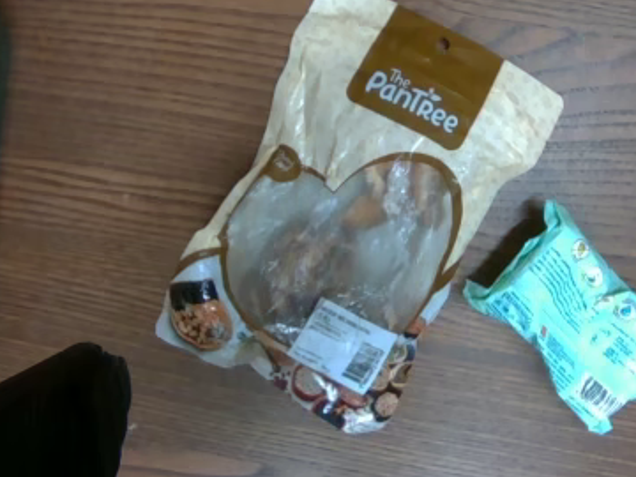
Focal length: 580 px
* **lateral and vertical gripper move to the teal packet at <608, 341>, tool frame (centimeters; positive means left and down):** (-12, 15)
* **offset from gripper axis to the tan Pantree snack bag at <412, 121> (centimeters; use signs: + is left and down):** (-1, 4)
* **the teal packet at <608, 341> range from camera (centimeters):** 31
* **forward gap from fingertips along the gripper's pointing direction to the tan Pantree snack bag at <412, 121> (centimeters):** 22
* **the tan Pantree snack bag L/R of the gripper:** right
